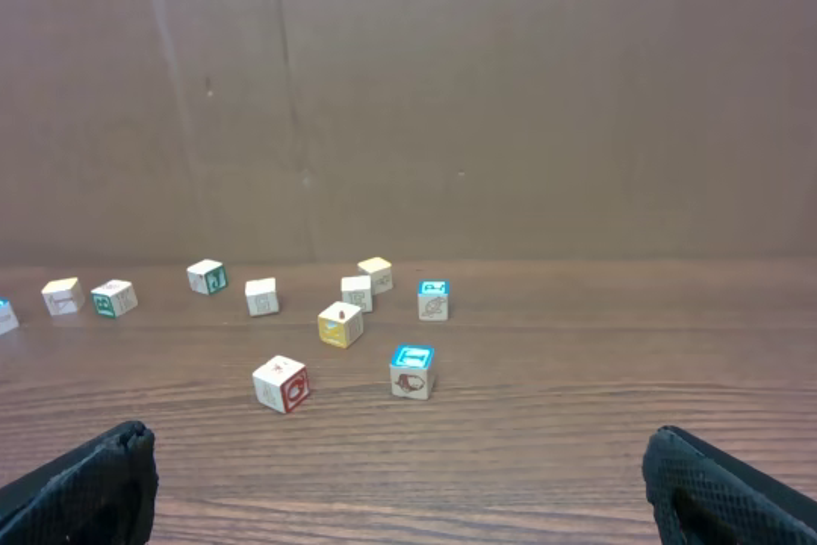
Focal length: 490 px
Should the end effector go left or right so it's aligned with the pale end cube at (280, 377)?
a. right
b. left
b

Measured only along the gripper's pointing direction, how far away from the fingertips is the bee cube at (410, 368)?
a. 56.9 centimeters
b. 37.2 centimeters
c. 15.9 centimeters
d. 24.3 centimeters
d

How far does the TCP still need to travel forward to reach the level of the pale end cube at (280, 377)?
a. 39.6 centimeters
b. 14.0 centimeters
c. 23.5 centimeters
c

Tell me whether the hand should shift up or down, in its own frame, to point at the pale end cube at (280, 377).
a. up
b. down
b

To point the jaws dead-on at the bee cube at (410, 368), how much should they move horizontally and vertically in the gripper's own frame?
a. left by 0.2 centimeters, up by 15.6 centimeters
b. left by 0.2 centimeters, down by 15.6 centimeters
b

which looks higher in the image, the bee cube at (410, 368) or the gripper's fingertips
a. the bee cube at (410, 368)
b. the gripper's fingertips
a

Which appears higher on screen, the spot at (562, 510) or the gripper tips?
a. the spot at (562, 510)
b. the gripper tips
b

